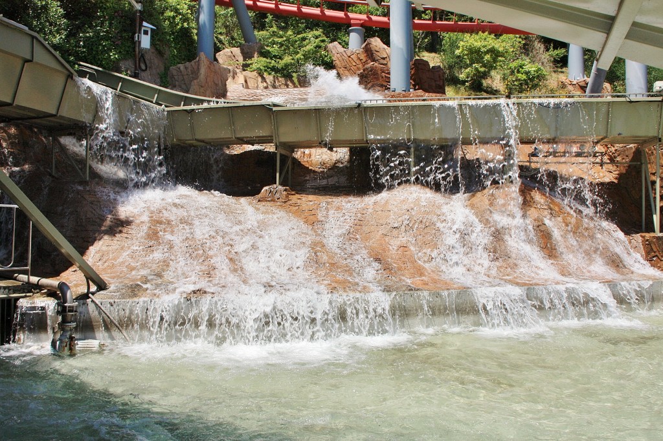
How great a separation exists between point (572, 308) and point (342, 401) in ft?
20.1

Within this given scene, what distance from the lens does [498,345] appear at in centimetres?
909

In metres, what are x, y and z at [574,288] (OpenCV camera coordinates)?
(4.57, 1.28, 11.14)

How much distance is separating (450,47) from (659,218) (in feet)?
67.9

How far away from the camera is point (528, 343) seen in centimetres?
923

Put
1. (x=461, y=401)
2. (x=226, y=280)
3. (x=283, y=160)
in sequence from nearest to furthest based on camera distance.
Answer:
(x=461, y=401) → (x=226, y=280) → (x=283, y=160)

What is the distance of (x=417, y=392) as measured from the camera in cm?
698

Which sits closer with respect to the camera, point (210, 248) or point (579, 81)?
point (210, 248)

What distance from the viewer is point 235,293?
10250 mm

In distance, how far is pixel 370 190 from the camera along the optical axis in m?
18.3

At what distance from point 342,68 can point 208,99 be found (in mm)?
12389

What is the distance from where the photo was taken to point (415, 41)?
39.9 meters

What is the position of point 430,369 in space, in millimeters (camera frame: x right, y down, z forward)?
(1309, 1965, 7809)

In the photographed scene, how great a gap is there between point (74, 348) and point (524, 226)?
416 inches

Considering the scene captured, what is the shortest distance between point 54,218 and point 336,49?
808 inches

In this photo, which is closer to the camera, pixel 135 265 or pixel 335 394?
pixel 335 394

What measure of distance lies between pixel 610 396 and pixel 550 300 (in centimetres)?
422

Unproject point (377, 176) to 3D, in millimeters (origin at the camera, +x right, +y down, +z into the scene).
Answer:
(1455, -1414, 18906)

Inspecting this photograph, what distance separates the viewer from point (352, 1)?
34.7m

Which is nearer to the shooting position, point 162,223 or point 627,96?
point 162,223

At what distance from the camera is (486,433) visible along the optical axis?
19.0ft

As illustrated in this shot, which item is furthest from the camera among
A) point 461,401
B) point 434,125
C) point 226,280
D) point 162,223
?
point 434,125

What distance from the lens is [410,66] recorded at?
82.6 feet
